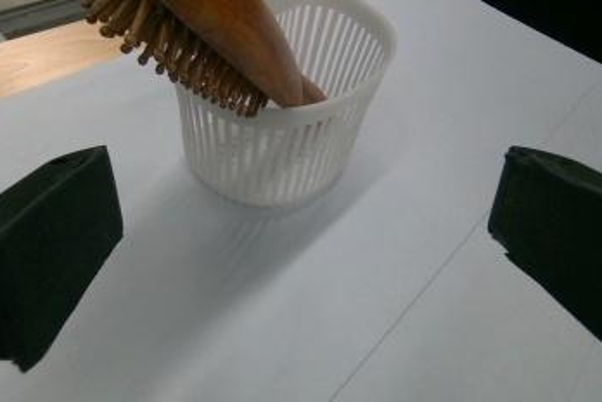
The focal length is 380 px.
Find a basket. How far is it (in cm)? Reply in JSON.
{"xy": [286, 134], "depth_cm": 18.7}
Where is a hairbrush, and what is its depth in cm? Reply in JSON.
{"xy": [217, 38], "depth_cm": 12.0}
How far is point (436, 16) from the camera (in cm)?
45.2
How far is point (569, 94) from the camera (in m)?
0.39
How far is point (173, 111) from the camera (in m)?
0.29
